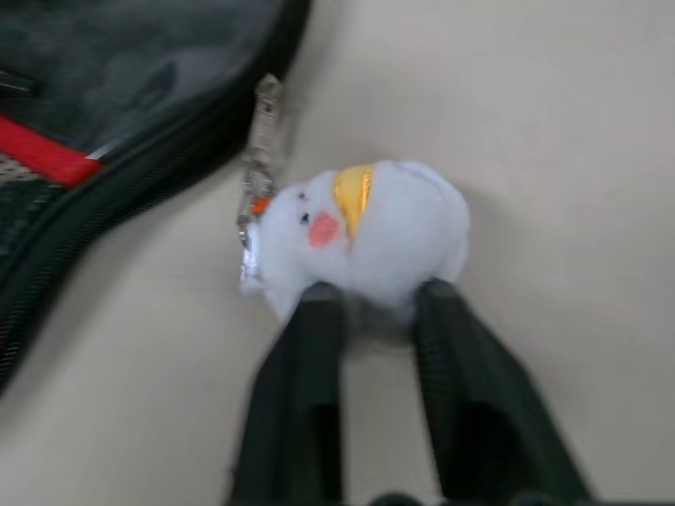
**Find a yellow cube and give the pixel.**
I can't tell, because I don't see any yellow cube.

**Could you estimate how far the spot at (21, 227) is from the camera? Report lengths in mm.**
Close to 112 mm.

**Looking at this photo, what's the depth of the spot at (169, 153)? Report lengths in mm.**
124 mm from the camera.

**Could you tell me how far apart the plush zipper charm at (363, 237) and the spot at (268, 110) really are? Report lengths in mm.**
65 mm or so.

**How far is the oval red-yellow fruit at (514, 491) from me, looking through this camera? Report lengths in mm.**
I can't answer that: there isn't an oval red-yellow fruit in the photo.

